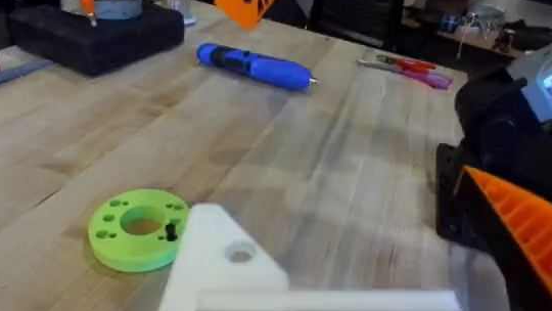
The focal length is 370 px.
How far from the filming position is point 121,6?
0.625 metres

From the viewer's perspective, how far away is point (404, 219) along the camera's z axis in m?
0.424

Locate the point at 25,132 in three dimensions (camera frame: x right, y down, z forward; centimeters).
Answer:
(-29.8, -2.7, 45.3)

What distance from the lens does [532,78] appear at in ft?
1.131

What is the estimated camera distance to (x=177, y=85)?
0.605 m

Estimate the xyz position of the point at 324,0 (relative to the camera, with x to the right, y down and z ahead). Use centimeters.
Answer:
(23.4, -74.4, 179.1)

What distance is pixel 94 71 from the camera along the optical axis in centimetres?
57.8

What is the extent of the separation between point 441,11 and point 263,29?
1339mm

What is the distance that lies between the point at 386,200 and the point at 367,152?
98 mm

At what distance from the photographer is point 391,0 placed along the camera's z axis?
5.414ft

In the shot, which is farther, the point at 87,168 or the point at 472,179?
the point at 87,168

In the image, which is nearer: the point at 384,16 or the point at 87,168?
the point at 87,168

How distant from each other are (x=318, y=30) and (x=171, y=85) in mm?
1422

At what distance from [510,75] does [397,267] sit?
0.745 feet

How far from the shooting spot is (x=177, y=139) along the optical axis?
485mm

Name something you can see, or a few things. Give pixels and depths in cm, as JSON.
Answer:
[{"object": "blue screwdriver", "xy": [255, 65], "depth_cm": 63.6}, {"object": "bare white holder", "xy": [219, 268], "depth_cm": 10.5}]

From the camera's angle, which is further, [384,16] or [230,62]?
[384,16]

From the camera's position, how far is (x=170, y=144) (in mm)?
475
